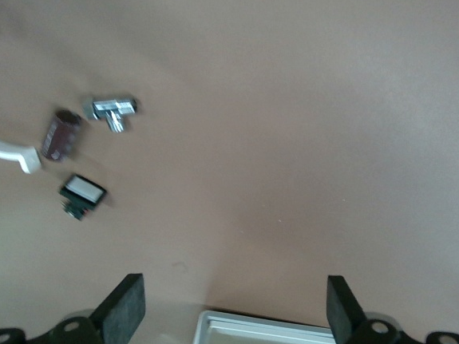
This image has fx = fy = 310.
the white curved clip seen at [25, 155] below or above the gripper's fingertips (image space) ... Above.
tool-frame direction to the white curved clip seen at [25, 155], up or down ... Up.
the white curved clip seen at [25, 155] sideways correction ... 0.280 m to the left.
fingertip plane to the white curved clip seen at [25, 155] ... 0.231 m.
